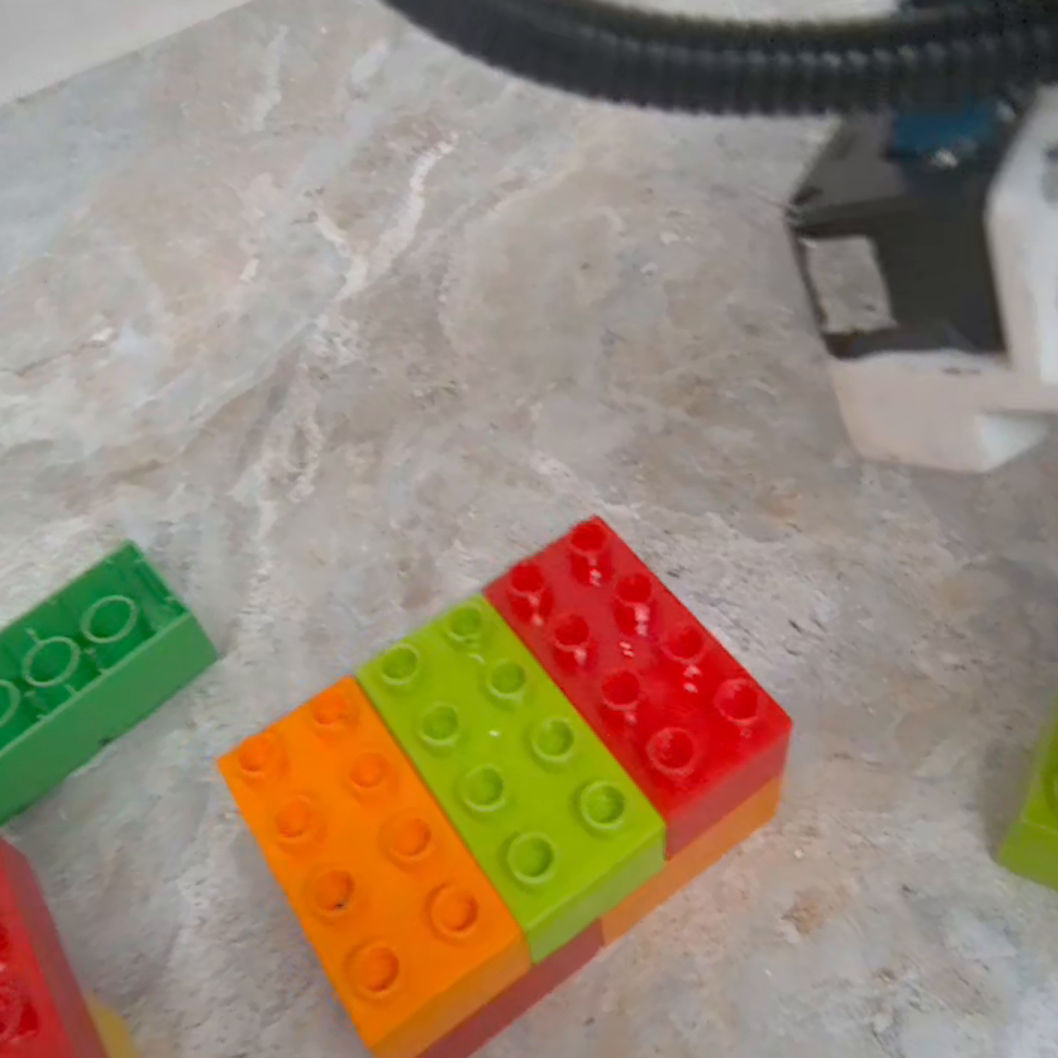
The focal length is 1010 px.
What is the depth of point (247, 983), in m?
0.21
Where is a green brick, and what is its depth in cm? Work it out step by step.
Pixel: (552, 813)
Edge pixels: (448, 815), (588, 726)
Size in pixels = sqrt((588 - 448)^2 + (815 - 726)^2) = 166 px
True size ≈ 3.0 cm
Depth = focal length * true size / size in pixels = 1010 * 3.0 / 166 = 18.3 cm
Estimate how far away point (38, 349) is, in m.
0.34
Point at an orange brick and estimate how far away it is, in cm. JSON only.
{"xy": [412, 932], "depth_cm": 17.3}
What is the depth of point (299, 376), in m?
0.31
